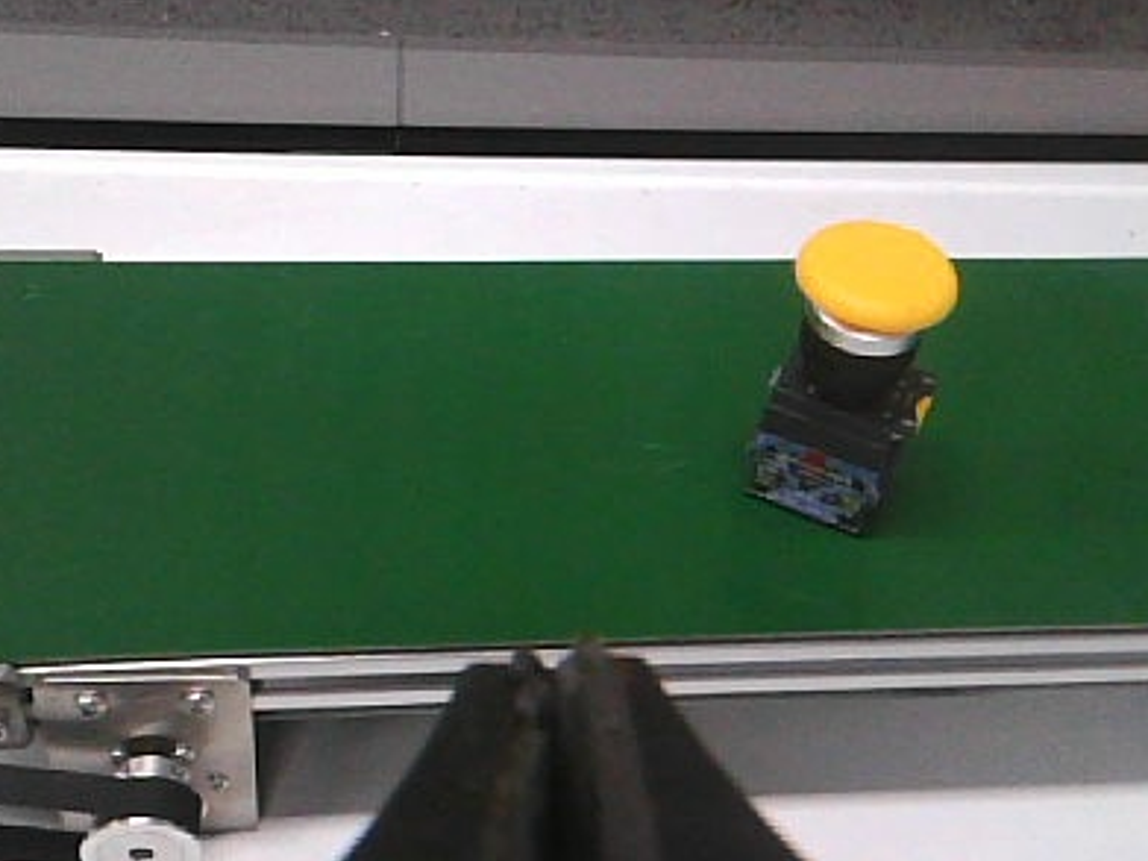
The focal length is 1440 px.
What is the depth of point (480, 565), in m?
0.362
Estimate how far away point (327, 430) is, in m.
0.393
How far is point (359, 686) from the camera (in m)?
0.345
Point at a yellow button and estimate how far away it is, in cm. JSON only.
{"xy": [879, 280], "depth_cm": 33.5}
